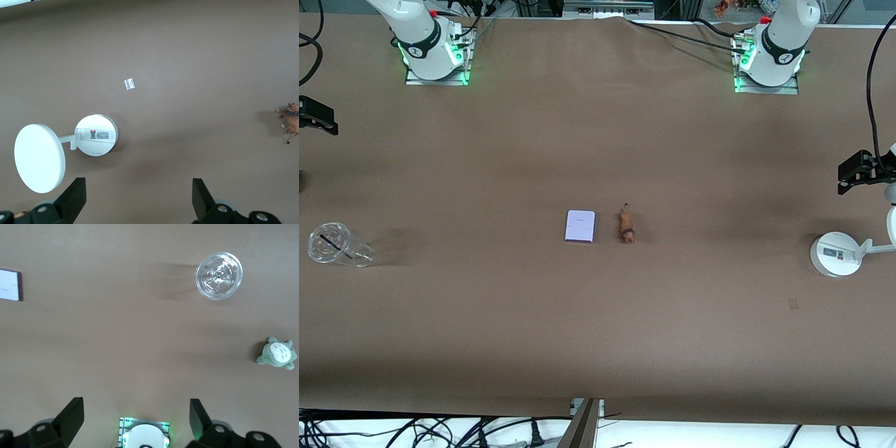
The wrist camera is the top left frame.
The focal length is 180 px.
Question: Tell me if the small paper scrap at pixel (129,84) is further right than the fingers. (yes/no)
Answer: No

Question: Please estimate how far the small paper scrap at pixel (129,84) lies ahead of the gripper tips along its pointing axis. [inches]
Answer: 15.0 in

